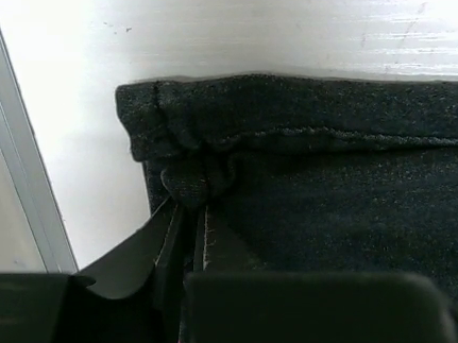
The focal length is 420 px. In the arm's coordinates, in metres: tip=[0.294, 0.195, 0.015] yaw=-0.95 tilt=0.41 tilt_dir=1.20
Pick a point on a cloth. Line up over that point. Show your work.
Cloth: at (427, 179)
Going straight down, the gripper lands at: (193, 204)
Gap right in the picture ≈ 0.072 m
Gap up in the picture ≈ 0.022 m
Picture right, in the arm's axes = (cos(yaw), sin(yaw)) = (cos(-0.95), sin(-0.95)) = (0.582, -0.813)
Picture up, in the arm's axes = (-sin(yaw), cos(yaw)) = (0.813, 0.582)
Move = gap right × picture right + gap up × picture up = 0.072 × (0.582, -0.813) + 0.022 × (0.813, 0.582) = (0.060, -0.046) m
Target = tip + move = (0.294, 0.195) + (0.060, -0.046) = (0.354, 0.149) m
Length of the move = √(0.060² + (-0.046)²) = 0.076 m
Lined up before moving (within 0.02 m)? 0.076 ≥ 0.02, so no
